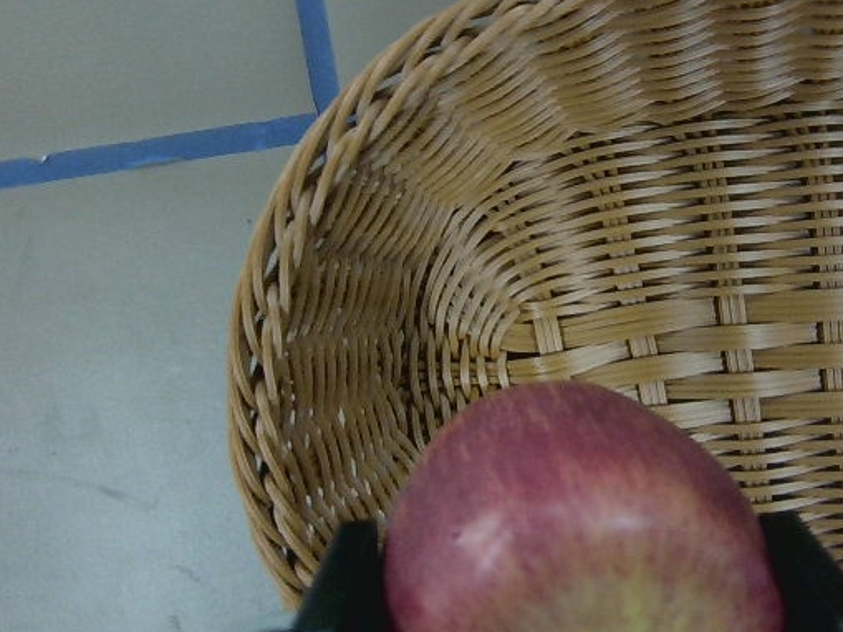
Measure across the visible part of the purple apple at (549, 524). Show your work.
Real span ~ 6.9 cm
Opposite edges: (388, 524), (757, 524)
Apparent span = 757 - 388 = 369 px
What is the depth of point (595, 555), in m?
0.13
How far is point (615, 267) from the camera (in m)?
0.25
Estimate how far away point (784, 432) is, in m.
0.25
